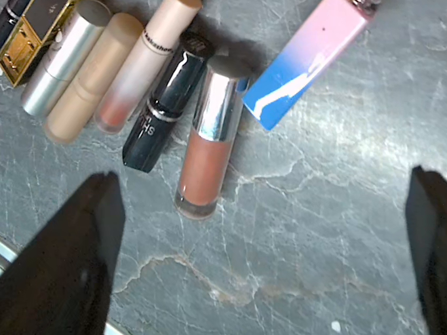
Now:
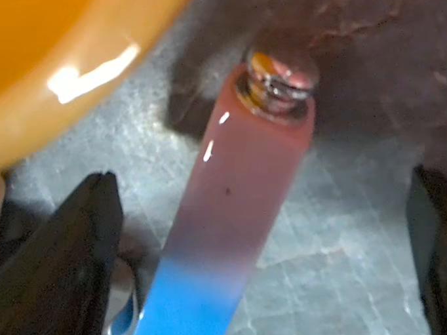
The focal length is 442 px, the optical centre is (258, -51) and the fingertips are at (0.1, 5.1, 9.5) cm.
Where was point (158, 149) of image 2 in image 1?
[285, 12]
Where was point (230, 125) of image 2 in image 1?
[335, 0]
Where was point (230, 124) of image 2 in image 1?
[336, 0]
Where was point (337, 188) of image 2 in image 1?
[370, 64]
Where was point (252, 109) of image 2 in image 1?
out of view
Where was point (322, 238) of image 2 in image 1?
[353, 90]
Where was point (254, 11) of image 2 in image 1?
out of view
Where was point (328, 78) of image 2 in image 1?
[385, 5]
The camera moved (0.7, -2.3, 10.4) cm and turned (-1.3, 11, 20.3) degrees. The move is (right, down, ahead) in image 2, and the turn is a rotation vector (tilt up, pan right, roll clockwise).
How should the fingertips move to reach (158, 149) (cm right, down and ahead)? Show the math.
Match in image 1: (285, 12)
Lens distortion: small
Without the rotation = (285, 12) rotated by (1.3, -11, -20.3) degrees = (220, 4)
Disparity in y = 4 - 149 = -145 px
Pixels from centre = 4 - (-51) = 55 px
Depth = (focal length * move down - pixels from centre * move ahead) / disparity = (442 * (-2.3) - 55 * 10.4) / (-145) = (-1016.6 - 572) / (-145) = -1588.6 / (-145) = 11.0 cm
Right of the camera ~ -2.5 cm
Down from the camera ~ 4.7 cm
From the fingertips = (right, down, depth) - fingertips = (-2.5, 4.7, 11.0) - (0.1, 5.1, 9.5) = (-2.6, -0.4, 1.5) cm
Between the fingers? maybe
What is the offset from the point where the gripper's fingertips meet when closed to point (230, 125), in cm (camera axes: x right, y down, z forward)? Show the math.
Match in image 1: (335, 0)
Lens distortion: small
Without the rotation = (335, 0) rotated by (1.3, -11, -20.3) degrees = (262, -25)
Disparity in y = -25 - 125 = -150 px
Pixels from centre = -25 - (-51) = 26 px
Depth = (focal length * move down - pixels from centre * move ahead) / disparity = (442 * (-2.3) - 26 * 10.4) / (-150) = (-1016.6 - 270.4) / (-150) = -1287 / (-150) = 8.6 cm
Right of the camera ~ -0.6 cm
Down from the camera ~ 3.2 cm
From the fingertips = (right, down, depth) - fingertips = (-0.6, 3.2, 8.6) - (0.1, 5.1, 9.5) = (-0.7, -1.9, -0.9) cm
Between the fingers? no
